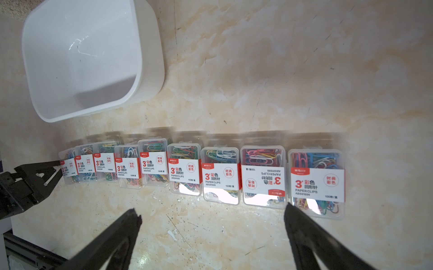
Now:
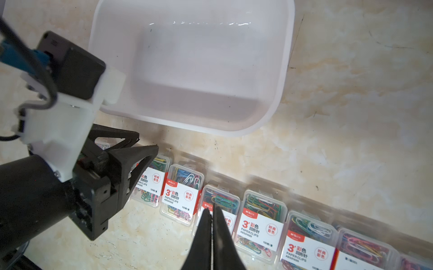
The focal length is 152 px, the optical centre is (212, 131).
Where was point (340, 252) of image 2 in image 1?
[242, 166]
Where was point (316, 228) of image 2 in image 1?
[223, 153]
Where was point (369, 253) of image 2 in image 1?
[265, 158]
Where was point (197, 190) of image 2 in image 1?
[136, 158]
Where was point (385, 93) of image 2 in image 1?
[251, 16]
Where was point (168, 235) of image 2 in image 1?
[138, 203]
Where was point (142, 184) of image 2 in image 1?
[101, 168]
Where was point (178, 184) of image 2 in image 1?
[123, 159]
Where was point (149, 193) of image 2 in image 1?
[109, 173]
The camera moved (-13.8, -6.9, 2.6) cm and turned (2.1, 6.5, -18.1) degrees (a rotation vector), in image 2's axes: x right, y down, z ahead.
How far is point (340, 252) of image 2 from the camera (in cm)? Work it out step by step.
Match in image 1: (242, 166)
Lens distortion: small, but non-square pixels can throw off triangulation
Depth ≈ 16.3 cm
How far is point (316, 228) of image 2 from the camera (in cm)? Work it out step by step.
Match in image 1: (223, 153)
Lens distortion: small, but non-square pixels can throw off triangulation
Depth ≈ 17.3 cm
